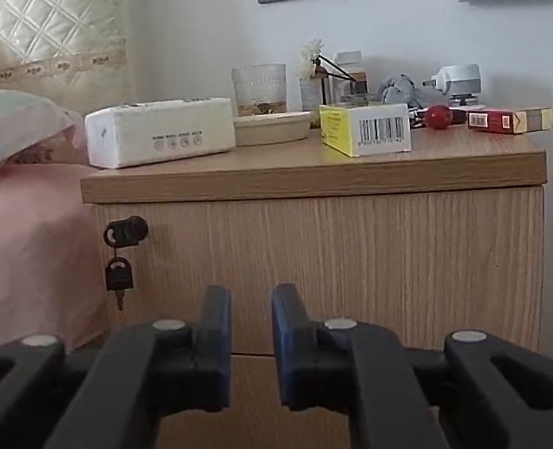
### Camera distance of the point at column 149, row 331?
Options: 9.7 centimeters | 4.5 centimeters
9.7 centimeters

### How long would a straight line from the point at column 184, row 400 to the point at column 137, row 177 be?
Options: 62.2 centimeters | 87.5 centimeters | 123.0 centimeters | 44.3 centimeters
44.3 centimeters

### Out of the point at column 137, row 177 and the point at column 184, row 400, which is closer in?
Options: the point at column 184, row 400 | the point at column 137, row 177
the point at column 184, row 400

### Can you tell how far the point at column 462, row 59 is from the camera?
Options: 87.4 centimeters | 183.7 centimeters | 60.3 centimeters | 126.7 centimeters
87.4 centimeters

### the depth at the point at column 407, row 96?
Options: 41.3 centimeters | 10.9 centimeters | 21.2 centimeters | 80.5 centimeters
80.5 centimeters

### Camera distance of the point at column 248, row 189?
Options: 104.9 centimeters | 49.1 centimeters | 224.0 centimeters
49.1 centimeters

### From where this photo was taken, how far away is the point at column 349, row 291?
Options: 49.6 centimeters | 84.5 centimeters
49.6 centimeters

